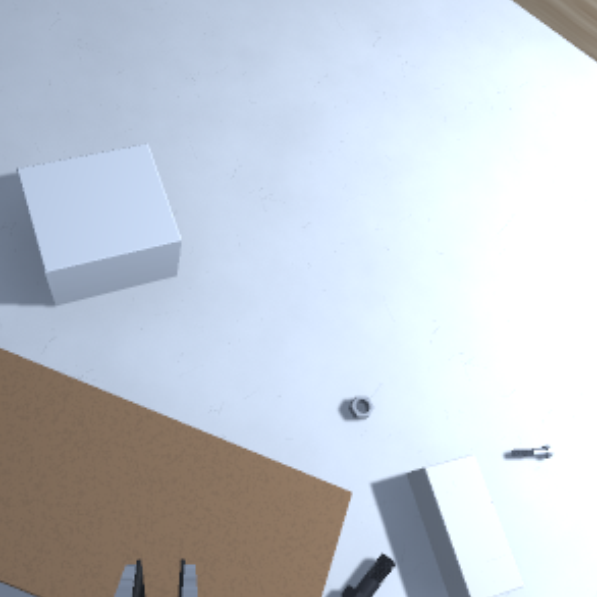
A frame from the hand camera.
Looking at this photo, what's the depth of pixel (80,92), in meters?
0.421
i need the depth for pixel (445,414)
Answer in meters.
0.392
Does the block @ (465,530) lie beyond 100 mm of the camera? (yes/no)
yes
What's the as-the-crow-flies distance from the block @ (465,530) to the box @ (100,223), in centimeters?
26.7
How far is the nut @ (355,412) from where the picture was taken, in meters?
0.370
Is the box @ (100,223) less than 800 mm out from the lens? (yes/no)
yes
